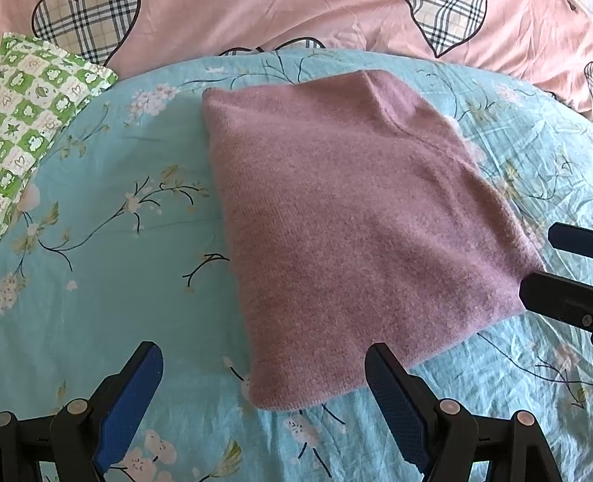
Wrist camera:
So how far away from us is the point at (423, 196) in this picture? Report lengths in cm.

Maybe 19.7 cm.

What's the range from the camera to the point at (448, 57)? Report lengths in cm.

About 43.4 cm.

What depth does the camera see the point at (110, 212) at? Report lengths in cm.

I'd estimate 26.8 cm.

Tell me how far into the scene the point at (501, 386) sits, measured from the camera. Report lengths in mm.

I'd say 175 mm.

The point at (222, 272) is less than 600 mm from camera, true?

yes

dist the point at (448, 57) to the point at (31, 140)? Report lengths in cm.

approx 71.9 cm

